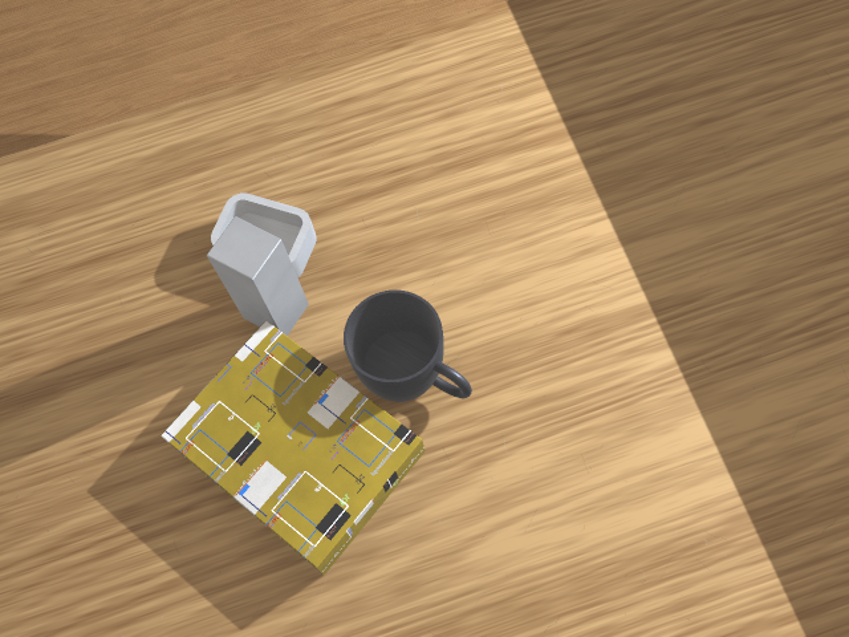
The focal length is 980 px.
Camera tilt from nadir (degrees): 24
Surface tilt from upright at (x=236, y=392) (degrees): 90
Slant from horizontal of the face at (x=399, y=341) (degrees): 0
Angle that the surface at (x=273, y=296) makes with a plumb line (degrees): 0
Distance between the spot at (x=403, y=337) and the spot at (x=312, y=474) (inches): 7
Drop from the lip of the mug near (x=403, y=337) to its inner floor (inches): 3
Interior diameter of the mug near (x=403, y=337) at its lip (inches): 3
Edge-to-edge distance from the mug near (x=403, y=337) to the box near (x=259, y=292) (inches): 3
